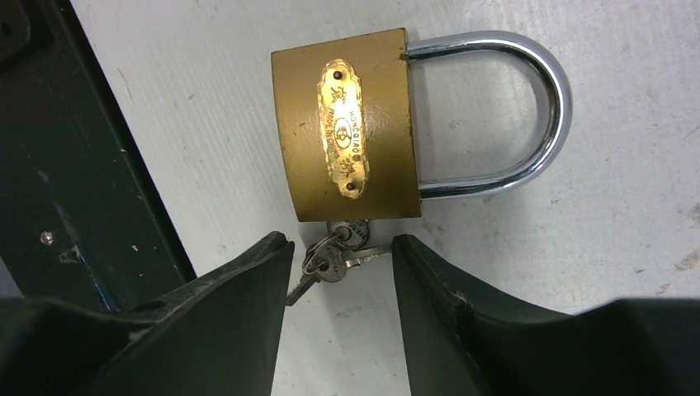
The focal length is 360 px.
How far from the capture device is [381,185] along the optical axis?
0.434 feet

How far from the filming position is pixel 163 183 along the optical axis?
18.1 cm

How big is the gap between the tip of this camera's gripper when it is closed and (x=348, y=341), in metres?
0.060

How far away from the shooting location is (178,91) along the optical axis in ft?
0.536

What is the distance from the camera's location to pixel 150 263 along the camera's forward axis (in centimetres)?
19.8

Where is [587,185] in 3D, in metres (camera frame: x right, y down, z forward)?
(0.086, -0.004, 0.127)

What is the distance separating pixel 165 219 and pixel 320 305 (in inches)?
3.71

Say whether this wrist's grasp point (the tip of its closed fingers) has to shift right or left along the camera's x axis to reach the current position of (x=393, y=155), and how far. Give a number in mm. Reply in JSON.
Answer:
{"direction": "right", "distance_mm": 19}

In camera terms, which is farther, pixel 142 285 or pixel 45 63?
pixel 142 285

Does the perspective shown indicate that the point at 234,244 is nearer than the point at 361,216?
No

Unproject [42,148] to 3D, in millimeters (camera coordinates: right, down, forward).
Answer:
(-167, -27, 194)

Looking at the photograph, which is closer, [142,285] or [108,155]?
[108,155]

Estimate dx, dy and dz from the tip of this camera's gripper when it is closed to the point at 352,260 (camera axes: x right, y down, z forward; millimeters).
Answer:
(5, 10, 10)

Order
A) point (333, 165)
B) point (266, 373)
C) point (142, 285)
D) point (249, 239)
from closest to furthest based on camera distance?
point (266, 373) < point (333, 165) < point (249, 239) < point (142, 285)

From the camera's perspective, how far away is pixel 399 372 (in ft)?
0.569

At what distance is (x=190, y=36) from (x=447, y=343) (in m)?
0.156

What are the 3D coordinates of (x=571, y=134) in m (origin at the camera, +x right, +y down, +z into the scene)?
(0.078, -0.022, 0.124)

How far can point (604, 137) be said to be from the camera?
0.121 m

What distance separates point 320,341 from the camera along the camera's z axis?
0.182 m

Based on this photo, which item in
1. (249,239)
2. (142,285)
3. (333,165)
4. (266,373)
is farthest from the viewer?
(142,285)

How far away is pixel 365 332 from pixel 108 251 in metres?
0.153

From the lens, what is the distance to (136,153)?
18.3 cm

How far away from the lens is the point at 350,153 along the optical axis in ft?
0.433

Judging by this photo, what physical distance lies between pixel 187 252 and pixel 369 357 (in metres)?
0.109

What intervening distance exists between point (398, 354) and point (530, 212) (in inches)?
3.54

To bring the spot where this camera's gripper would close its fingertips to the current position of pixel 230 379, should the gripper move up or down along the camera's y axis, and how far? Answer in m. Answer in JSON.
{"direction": "down", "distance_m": 0.020}
